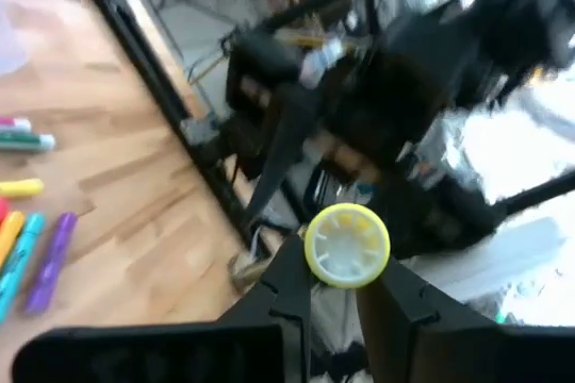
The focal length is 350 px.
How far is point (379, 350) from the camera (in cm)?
7.8
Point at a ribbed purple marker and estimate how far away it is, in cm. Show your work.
Location: (54, 259)
Edge pixels: (34, 313), (72, 212)
Size in pixels = √((72 - 34)² + (313 - 212)²) = 108 px
Physical size ≈ 12.3 cm
Distance = focal length × physical size / size in pixels = 350 × 12.3 / 108 = 39.9 cm
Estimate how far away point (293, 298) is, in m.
0.07
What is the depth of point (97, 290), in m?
0.41
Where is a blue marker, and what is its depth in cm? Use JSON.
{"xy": [0, 299], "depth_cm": 30.9}
